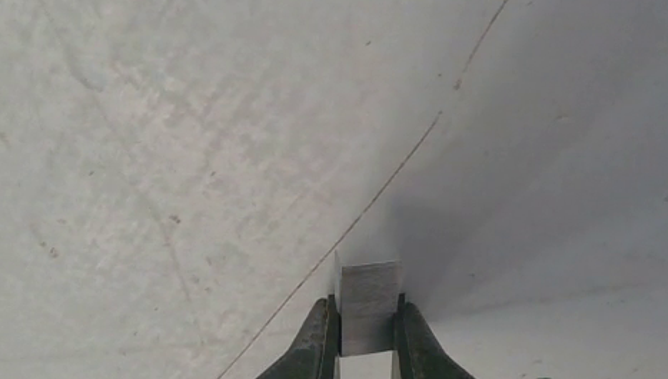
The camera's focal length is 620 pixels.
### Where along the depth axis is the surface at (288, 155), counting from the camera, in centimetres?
13.3

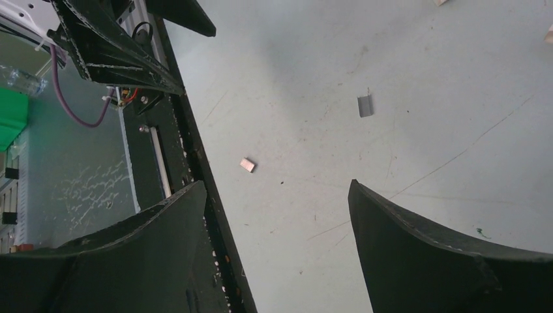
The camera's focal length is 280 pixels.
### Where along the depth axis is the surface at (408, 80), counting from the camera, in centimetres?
31.8

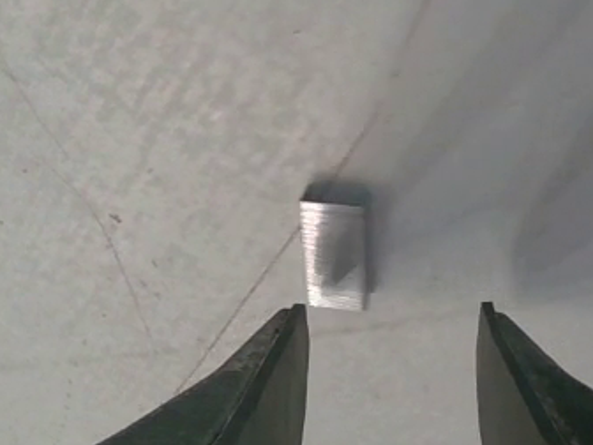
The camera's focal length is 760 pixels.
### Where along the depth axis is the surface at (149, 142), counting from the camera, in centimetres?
15.7

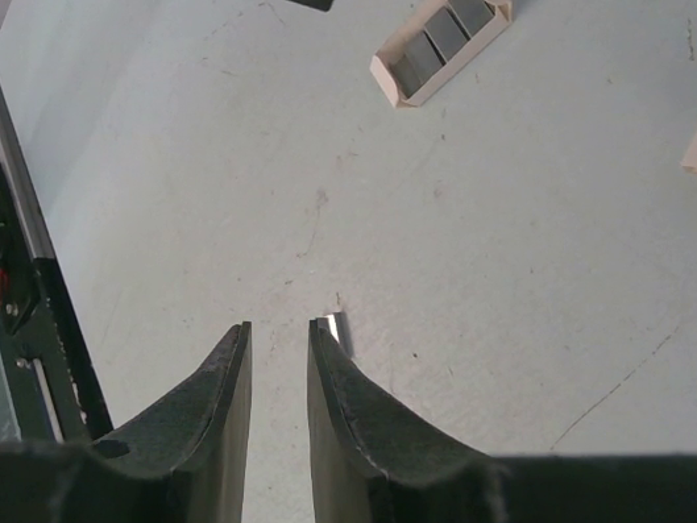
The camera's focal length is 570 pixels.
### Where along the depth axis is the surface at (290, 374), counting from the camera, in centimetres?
32.3

